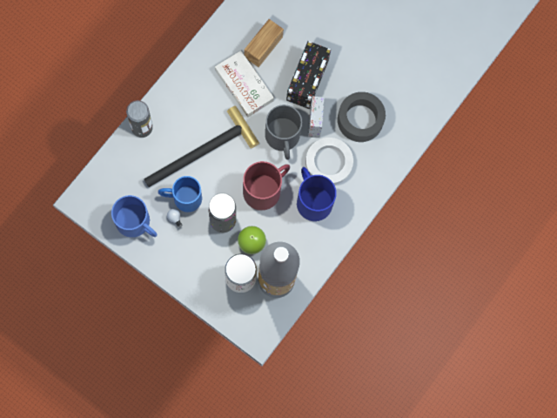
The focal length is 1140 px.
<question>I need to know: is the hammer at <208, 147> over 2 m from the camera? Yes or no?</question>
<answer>yes</answer>
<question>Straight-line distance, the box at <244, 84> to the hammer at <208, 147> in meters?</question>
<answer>The real-world distance between the box at <244, 84> and the hammer at <208, 147> is approximately 0.18 m.</answer>
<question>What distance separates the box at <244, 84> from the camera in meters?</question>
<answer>The depth of the box at <244, 84> is 2.80 m.</answer>
